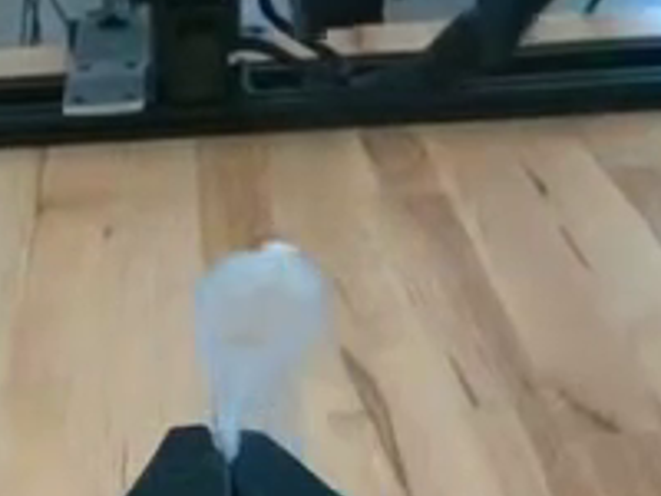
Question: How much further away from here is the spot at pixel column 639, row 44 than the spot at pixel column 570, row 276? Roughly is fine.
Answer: 20 cm.

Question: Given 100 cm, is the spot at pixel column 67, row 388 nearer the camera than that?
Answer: Yes.

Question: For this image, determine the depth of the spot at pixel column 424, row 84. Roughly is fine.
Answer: 68 cm.

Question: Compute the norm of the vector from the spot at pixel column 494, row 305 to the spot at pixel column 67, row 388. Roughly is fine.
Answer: 20 cm.

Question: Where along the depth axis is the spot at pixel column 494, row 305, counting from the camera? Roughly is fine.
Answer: 50 cm.

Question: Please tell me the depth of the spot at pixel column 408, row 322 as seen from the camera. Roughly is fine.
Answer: 49 cm.

